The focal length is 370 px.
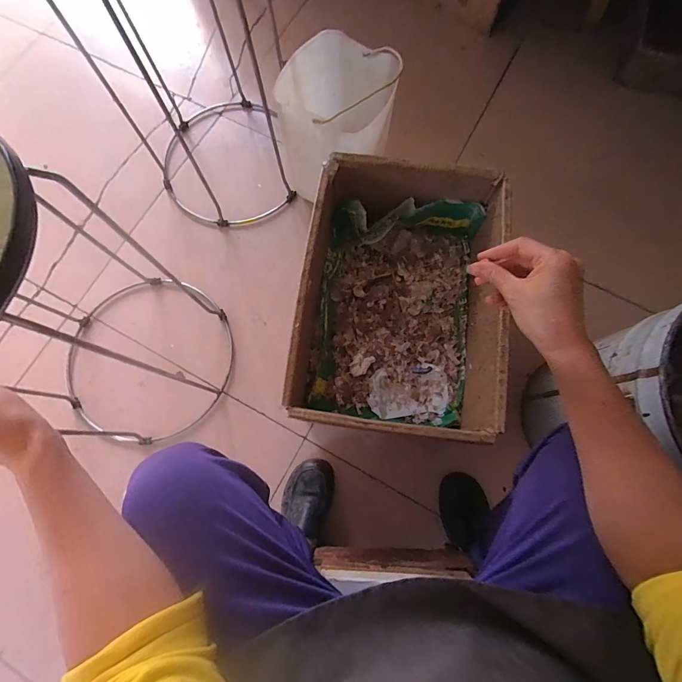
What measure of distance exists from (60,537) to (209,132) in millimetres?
1003

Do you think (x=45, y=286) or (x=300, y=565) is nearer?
(x=300, y=565)

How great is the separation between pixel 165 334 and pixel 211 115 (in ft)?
2.032

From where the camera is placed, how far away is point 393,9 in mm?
1213

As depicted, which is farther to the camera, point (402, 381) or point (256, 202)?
point (256, 202)

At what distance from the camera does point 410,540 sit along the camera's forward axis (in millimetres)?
729

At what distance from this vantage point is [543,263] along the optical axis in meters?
0.329

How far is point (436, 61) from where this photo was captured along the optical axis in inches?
47.81

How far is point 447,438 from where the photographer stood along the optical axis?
55.7cm

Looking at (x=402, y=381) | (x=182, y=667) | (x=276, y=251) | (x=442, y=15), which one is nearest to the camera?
(x=182, y=667)

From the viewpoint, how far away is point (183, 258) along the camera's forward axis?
2.963ft

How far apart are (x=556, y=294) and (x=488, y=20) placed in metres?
1.139

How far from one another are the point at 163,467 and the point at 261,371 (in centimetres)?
45.9

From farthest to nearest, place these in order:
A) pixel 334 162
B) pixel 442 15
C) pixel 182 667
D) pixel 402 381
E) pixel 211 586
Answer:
pixel 442 15, pixel 402 381, pixel 334 162, pixel 211 586, pixel 182 667

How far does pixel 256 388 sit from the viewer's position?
0.810 m

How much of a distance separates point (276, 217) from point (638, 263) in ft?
2.825

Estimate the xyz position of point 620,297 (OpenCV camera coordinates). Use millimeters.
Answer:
(775, -120, 1021)

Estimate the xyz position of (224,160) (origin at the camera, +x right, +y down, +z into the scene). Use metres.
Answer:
(-0.304, -0.471, 0.965)

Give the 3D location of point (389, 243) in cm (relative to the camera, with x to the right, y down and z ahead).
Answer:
(11.2, -22.7, 86.3)

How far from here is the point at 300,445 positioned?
780 mm

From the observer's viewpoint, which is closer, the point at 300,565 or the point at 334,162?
the point at 300,565

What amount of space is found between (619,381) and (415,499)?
439mm

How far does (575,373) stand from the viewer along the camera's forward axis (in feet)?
1.076
